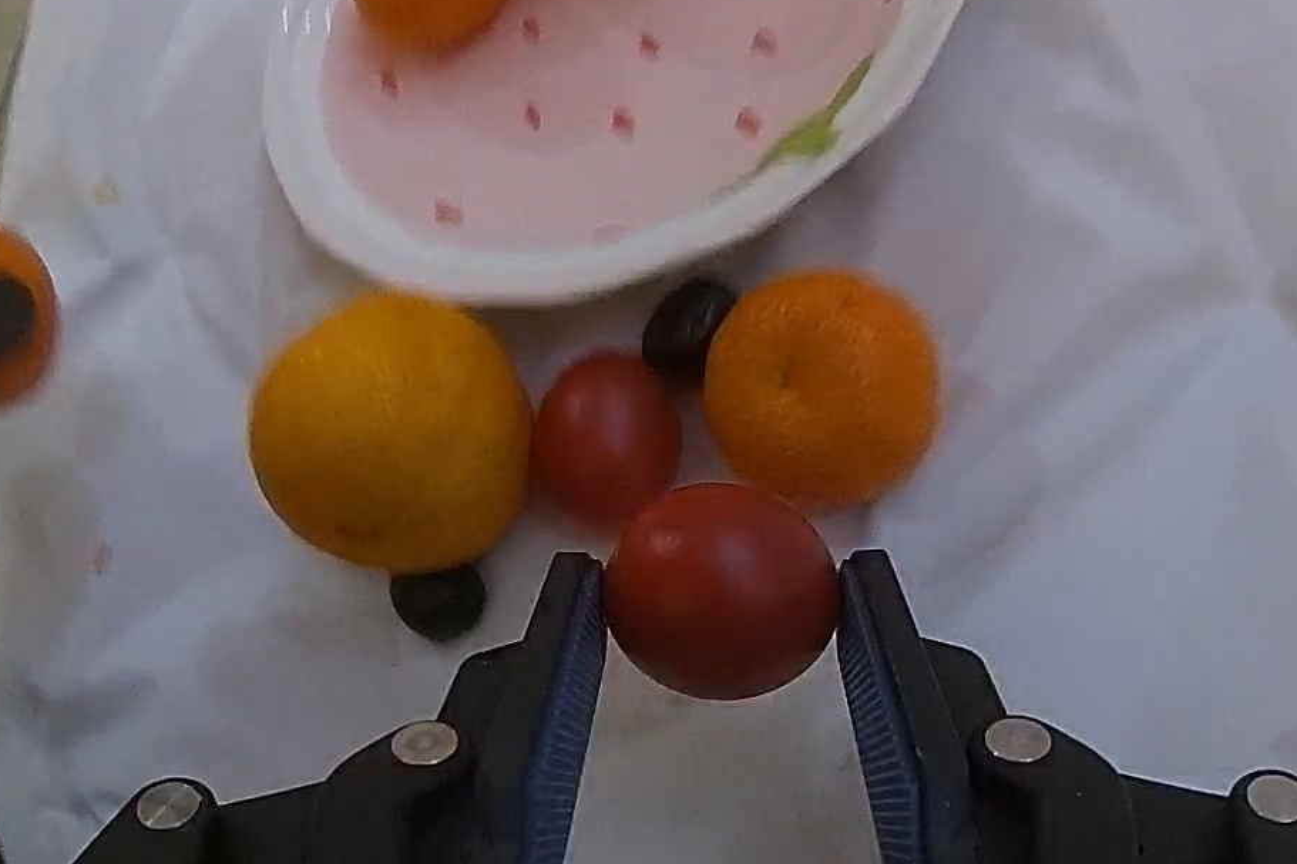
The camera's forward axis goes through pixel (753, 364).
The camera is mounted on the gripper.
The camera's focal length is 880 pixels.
What is the camera-relative position of the dark grape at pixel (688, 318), in mm, with the axes x forward, y left, z up? Answer: (183, 7, 8)
